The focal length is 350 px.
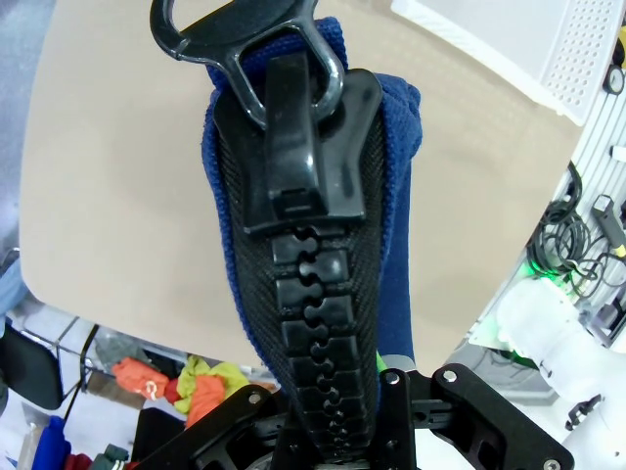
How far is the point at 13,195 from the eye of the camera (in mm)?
1144

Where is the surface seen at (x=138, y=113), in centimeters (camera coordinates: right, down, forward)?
(-16.0, -11.6, 28.3)

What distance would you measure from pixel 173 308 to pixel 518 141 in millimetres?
436

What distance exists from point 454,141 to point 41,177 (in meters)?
0.433

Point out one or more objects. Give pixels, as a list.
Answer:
- blue pouch (396, 225)

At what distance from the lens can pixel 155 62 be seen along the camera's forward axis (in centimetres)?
26.4

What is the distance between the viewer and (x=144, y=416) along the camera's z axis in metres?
1.317

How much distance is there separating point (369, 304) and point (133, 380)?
167.0 centimetres

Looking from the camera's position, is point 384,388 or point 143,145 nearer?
point 384,388

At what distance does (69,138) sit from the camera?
0.280 meters

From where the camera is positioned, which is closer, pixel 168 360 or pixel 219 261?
pixel 219 261

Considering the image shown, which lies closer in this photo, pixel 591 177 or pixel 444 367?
pixel 444 367

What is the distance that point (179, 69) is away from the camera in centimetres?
27.1

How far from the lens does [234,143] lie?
0.064 metres

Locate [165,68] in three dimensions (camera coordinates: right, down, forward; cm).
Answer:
(-13.0, -15.2, 26.8)

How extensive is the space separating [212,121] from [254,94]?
1.3cm

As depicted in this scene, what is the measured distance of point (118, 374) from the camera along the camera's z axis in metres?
1.359

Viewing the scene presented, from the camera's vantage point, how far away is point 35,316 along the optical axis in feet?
4.648
